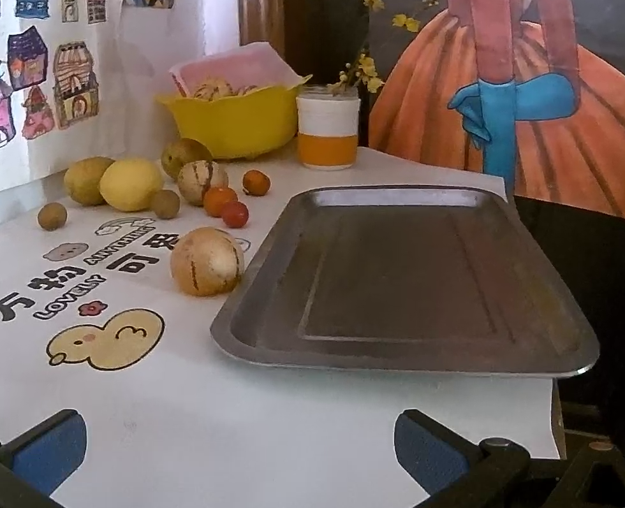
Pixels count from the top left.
Input: Please report the distance between the lens and the yellow bowl at [235, 122]. No need to be exact. Don't use digits.
Output: fifty-nine centimetres
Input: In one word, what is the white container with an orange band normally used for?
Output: Drinking
Input: depth of the spot at [354, 191]
No need to be exact. Don't use digits.
Output: forty-eight centimetres
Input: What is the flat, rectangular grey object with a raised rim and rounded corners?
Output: It is a tray.
Input: I'd like to know the distance between the yellow bowl at [235, 122] and the spot at [354, 191]. No need to be exact. Don't use digits.
Output: twenty-one centimetres
Input: Estimate how far from the lens the spot at [37, 243] is. No need to be exact. Don't use digits.
Output: thirty-seven centimetres
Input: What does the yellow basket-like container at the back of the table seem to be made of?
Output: It seems to be made of plastic.
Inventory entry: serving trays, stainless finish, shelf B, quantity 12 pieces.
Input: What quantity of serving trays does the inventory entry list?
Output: The entry lists 12 pieces.
